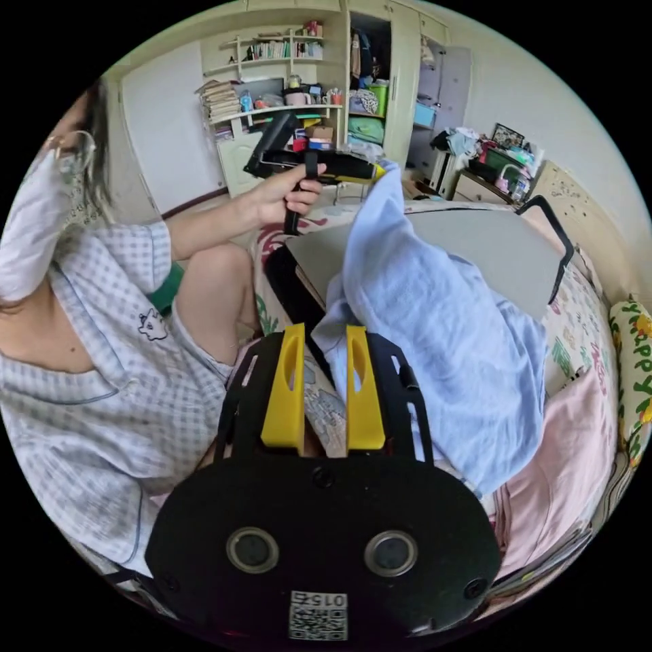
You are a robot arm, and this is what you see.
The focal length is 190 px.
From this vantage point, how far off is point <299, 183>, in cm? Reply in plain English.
From where the picture was taken, point <299, 183> is about 22.1 centimetres away.
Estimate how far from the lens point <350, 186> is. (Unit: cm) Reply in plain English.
The estimated depth of point <350, 186> from the camera is 174.4 centimetres.
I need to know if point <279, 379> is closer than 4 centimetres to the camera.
Nope
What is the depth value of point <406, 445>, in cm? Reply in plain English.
Point <406, 445> is at a depth of 5.6 centimetres.
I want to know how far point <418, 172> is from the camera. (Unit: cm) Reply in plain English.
From the viewpoint of this photo, point <418, 172> is 186.0 centimetres away.
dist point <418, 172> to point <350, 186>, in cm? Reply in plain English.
The segment joining point <418, 172> and point <350, 186> has a length of 111.8 centimetres.
